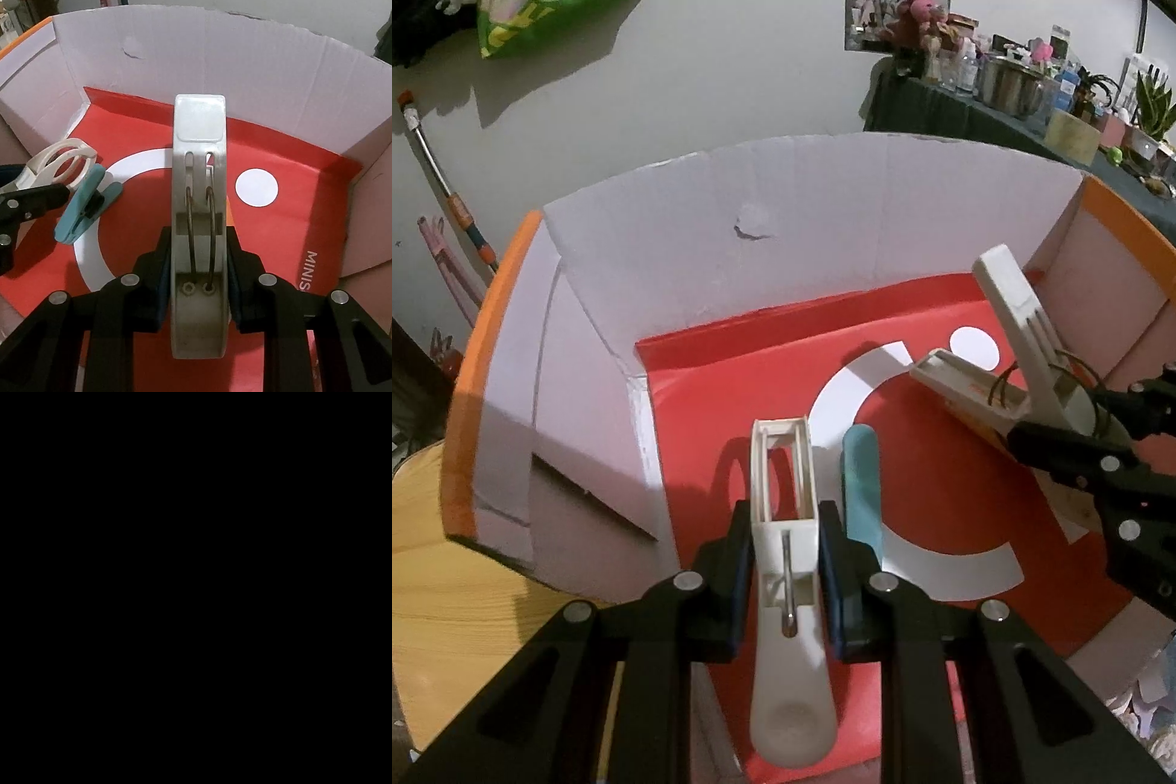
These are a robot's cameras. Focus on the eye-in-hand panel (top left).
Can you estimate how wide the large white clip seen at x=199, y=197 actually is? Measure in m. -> 0.023
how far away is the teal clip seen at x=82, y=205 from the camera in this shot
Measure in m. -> 0.143
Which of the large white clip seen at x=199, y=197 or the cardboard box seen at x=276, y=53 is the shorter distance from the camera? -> large white clip
